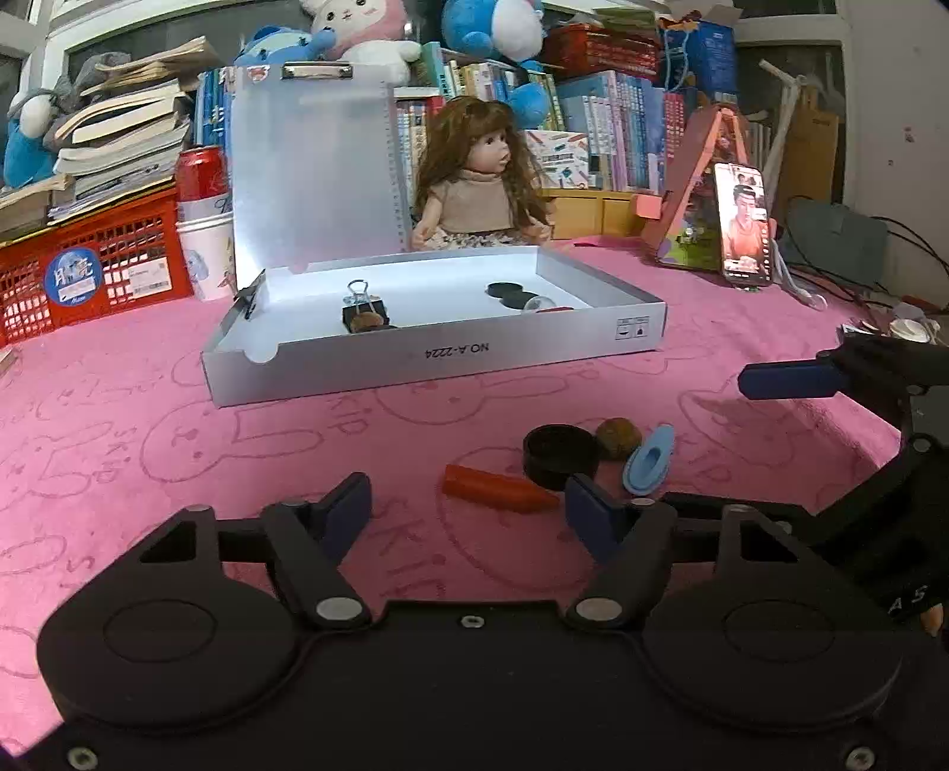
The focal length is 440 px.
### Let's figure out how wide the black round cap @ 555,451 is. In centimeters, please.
I'd put it at 3.2 cm.

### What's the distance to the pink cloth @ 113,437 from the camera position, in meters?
0.198 m.

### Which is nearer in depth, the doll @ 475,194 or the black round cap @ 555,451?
That would be the black round cap.

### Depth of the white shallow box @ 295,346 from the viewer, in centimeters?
About 22.8 cm from the camera.

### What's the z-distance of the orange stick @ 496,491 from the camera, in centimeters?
Roughly 16.5 cm.

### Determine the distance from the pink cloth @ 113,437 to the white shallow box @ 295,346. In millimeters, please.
Straight line: 132 mm.

